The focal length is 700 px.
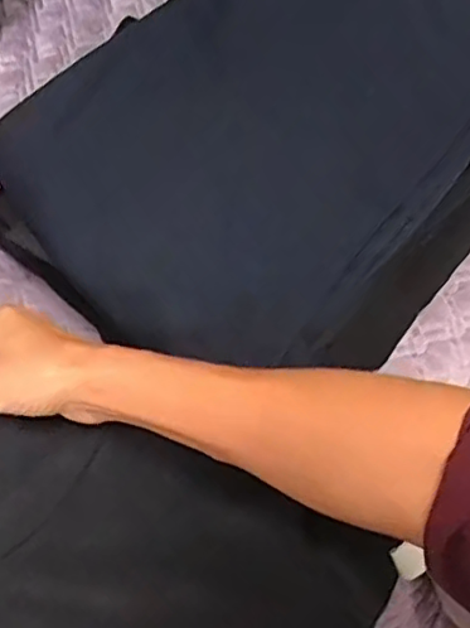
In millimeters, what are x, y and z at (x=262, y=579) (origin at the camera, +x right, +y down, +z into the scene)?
(17, 163, 429)

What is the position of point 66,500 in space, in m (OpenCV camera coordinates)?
(-0.107, 0.118, 0.440)

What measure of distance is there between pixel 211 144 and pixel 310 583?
30.9 centimetres

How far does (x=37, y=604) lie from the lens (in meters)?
0.41

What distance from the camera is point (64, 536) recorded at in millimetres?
430

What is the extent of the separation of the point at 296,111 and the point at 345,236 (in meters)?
0.10

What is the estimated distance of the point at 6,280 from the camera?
0.56 m

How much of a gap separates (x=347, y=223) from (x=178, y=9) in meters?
0.20

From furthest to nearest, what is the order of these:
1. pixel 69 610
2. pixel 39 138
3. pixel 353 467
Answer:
pixel 39 138, pixel 69 610, pixel 353 467

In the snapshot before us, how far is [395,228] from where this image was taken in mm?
507

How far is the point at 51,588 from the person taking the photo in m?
0.41

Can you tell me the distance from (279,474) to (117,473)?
12.6 cm

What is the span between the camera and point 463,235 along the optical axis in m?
0.54

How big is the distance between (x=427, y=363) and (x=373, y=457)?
0.23m

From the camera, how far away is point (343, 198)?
19.96 inches

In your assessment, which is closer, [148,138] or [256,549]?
[256,549]

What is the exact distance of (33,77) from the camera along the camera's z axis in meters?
0.64

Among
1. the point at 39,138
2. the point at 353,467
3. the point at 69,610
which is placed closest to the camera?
the point at 353,467

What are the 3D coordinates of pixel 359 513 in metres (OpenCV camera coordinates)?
(0.063, 0.101, 0.354)

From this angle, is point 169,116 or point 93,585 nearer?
point 93,585

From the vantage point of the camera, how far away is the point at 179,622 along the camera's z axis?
41.9cm

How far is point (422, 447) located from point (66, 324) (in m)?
0.31

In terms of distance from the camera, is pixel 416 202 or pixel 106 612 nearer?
pixel 106 612
